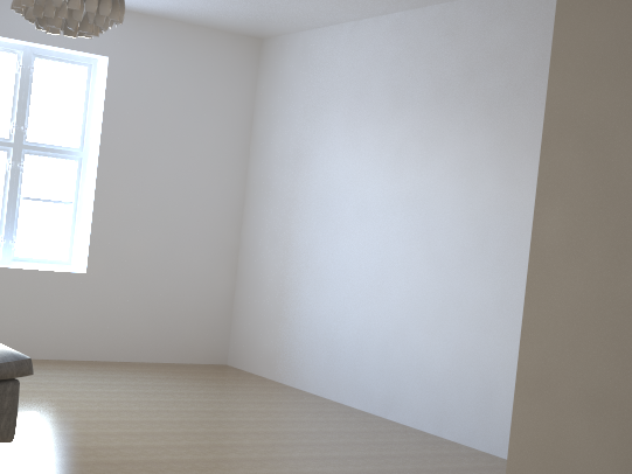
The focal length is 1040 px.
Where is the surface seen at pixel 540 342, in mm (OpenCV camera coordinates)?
(177, 84, 844)

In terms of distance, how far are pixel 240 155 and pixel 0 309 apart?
7.88 ft

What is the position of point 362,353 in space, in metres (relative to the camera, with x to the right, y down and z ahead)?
(0.32, 0.81, 7.30)

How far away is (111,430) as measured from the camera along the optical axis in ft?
18.3

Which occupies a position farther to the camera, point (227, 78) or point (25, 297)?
point (227, 78)

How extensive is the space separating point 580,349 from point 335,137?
7034 mm

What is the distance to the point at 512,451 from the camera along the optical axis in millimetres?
857

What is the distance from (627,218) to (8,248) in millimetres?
7539

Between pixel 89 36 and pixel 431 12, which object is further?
pixel 431 12

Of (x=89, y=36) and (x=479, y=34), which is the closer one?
(x=89, y=36)

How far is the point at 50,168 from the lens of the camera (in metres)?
8.07

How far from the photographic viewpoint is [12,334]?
7706mm

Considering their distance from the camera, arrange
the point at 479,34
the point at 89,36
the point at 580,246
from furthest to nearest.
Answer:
the point at 479,34 → the point at 89,36 → the point at 580,246

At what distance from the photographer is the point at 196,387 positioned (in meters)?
7.42

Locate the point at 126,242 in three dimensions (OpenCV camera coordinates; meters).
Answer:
(-1.52, 0.04, 8.21)

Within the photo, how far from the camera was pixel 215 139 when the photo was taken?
861 centimetres

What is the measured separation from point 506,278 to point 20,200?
12.6ft

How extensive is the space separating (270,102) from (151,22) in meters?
1.18

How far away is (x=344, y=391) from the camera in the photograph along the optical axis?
7.44m

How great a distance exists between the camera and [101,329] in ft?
26.6

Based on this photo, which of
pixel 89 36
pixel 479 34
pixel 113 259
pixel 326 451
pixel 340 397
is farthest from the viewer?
pixel 113 259

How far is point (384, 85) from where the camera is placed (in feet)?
24.1

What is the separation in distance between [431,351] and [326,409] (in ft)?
2.94
